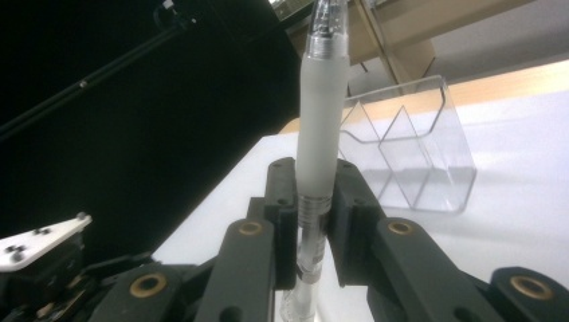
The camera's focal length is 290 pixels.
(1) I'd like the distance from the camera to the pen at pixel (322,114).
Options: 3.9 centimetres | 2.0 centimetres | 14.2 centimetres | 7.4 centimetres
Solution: 7.4 centimetres
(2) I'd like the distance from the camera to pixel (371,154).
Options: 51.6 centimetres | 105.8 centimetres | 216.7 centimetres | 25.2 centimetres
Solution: 25.2 centimetres
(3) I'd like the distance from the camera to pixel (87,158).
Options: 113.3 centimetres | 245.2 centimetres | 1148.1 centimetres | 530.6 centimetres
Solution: 113.3 centimetres
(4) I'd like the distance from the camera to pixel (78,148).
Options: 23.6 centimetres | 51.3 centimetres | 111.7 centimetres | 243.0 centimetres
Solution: 111.7 centimetres
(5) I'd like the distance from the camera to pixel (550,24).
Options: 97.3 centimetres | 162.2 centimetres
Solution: 162.2 centimetres
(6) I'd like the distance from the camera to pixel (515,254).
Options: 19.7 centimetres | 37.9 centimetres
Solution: 19.7 centimetres
